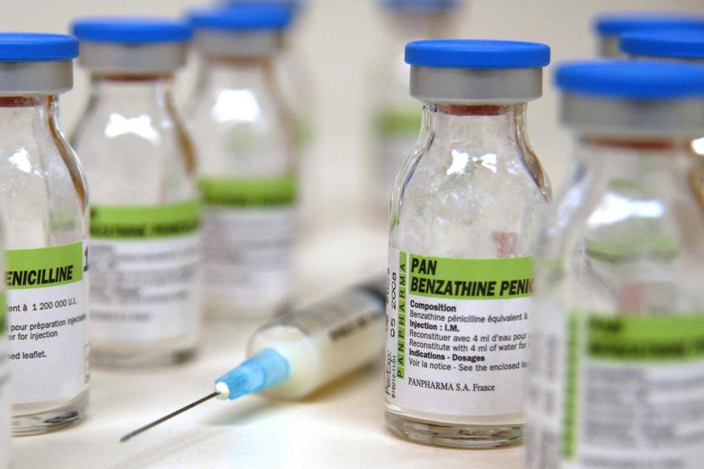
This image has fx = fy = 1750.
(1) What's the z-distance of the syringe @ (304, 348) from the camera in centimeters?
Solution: 28.8
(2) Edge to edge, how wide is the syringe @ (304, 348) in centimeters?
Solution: 1.3
